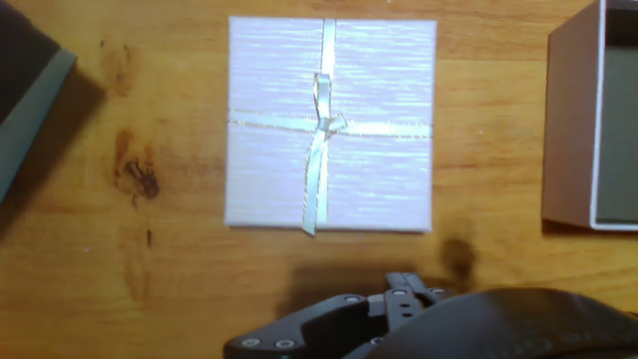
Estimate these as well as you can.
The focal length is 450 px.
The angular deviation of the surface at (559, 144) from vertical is 0°.
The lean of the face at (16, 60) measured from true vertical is 3°.
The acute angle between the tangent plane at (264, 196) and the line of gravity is 89°.
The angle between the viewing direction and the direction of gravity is 2°.
